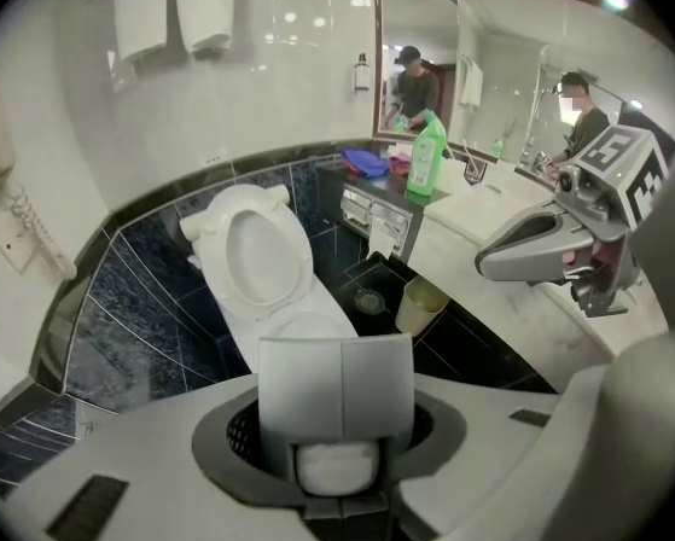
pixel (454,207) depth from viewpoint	473 mm
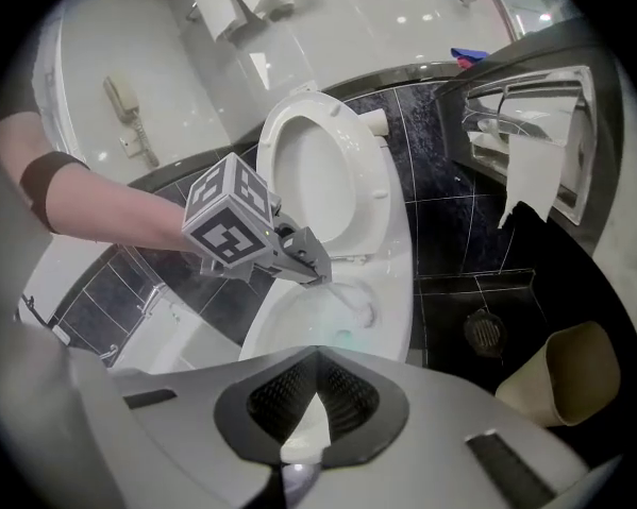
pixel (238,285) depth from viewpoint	630 mm
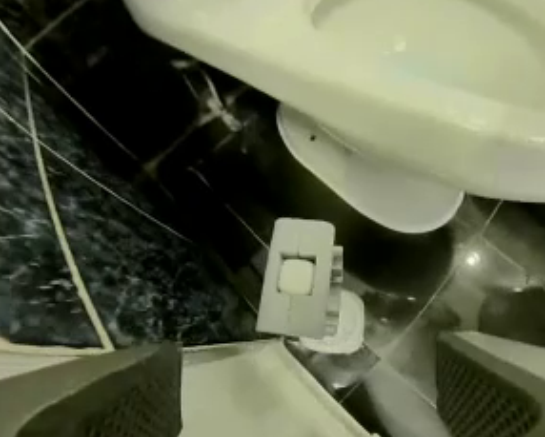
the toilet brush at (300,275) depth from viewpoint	173 mm
